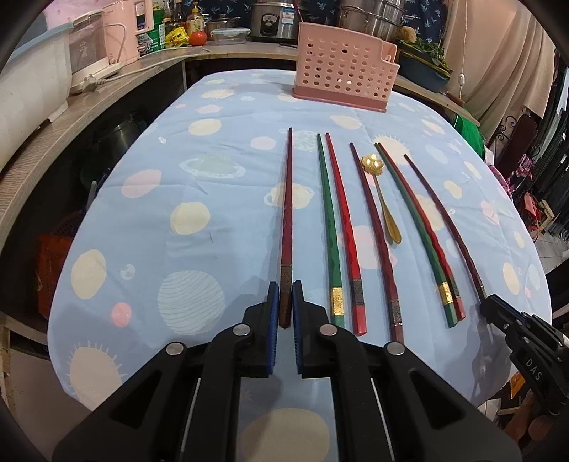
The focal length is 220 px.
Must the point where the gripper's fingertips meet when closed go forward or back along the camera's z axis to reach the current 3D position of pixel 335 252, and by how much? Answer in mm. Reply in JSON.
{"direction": "forward", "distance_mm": 31}

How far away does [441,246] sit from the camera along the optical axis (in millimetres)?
176

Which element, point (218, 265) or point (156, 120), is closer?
point (218, 265)

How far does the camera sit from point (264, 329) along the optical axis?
7.7 centimetres

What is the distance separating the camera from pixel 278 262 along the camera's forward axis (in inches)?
6.10

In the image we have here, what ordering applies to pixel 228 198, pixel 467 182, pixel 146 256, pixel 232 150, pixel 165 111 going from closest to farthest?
pixel 146 256 → pixel 228 198 → pixel 232 150 → pixel 467 182 → pixel 165 111

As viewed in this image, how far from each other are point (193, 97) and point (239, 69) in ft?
1.047

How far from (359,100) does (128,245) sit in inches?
16.23

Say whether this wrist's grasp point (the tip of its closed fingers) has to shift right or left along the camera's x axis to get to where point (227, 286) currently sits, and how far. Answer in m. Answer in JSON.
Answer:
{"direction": "left", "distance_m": 0.039}

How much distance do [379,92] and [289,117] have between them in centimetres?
19.6

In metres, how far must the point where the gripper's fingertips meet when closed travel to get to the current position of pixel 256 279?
0.025

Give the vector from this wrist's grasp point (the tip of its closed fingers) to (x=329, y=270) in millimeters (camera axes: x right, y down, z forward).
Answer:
(32, -6, 23)

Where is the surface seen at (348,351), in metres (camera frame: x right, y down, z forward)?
(0.021, 0.040, 0.062)

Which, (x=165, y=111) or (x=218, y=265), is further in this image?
(x=165, y=111)

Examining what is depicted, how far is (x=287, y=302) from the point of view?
130 mm

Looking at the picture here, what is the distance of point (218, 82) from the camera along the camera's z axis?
382 millimetres

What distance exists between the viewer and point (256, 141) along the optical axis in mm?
240

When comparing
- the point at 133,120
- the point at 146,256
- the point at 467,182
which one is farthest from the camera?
the point at 133,120

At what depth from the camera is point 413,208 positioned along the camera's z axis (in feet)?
0.651

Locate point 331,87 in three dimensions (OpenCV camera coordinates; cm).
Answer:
(8.2, -25.0, 31.9)

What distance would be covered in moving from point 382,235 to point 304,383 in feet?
0.429

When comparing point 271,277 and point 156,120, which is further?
point 156,120

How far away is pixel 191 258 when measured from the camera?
0.149m

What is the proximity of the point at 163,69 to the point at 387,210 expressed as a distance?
504 mm

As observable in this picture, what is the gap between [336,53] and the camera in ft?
0.863

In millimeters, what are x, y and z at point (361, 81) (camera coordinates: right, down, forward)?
(134, -262, 303)

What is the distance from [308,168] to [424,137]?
0.273 m
